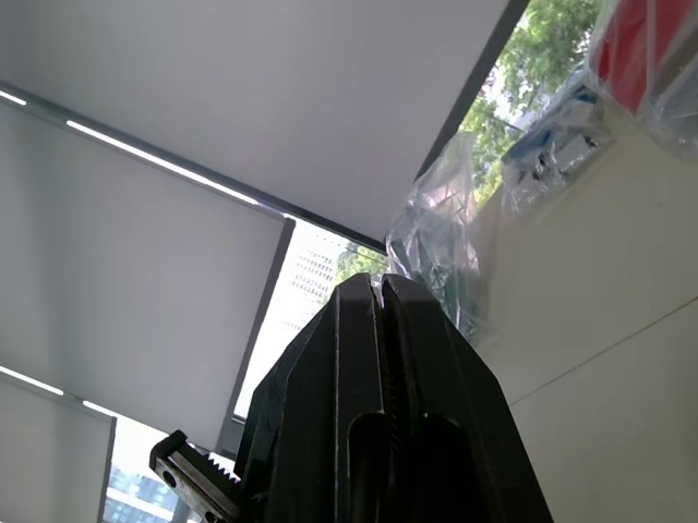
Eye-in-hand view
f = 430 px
### Does the camera see the spot at pixel (555, 150) from a shorter distance than the spot at pixel (428, 328)?
Nope

### Quick one: depth of the spot at pixel (339, 289)?
8.2 cm

### Would you say the spot at pixel (578, 107) or the spot at pixel (205, 172) is farther from the camera?
The spot at pixel (205, 172)

